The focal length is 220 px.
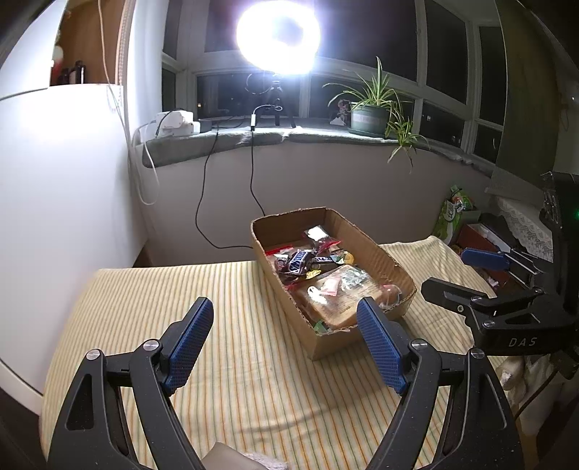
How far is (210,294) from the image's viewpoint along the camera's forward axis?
32.9 cm

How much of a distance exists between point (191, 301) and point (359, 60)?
1587 millimetres

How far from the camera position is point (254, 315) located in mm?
302

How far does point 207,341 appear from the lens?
260mm

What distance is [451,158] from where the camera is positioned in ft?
2.247

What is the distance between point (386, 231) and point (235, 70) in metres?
1.197

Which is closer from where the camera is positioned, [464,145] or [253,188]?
[253,188]

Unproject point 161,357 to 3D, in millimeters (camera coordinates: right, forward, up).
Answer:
(-48, 68, -45)

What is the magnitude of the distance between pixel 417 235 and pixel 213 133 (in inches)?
35.68

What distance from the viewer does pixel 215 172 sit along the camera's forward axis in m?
0.594

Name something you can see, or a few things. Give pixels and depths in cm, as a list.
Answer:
- open cardboard box [383,253]: 33.2 cm

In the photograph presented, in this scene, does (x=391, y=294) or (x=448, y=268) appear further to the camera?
(x=448, y=268)

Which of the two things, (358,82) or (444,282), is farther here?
(358,82)

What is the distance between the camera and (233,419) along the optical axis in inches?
6.87

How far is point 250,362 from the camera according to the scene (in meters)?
0.240

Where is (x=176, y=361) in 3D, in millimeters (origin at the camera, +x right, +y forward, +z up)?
(-42, 69, -46)

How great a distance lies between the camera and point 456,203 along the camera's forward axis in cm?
72.2

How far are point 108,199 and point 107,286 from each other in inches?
10.10
